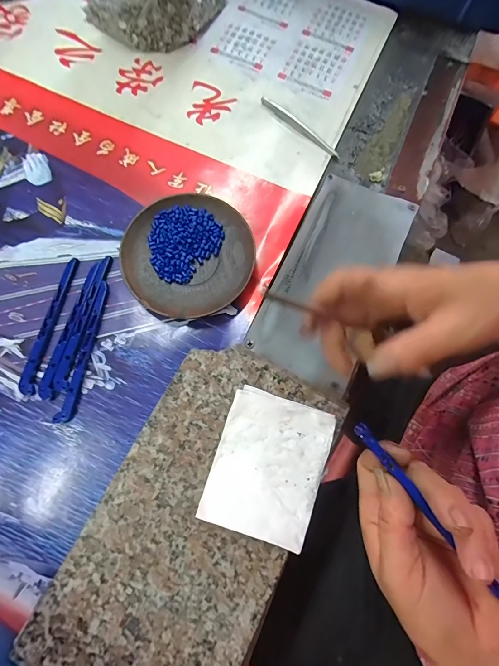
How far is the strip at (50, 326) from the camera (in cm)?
27.7
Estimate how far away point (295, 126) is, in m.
0.33
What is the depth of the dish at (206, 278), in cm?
29.0
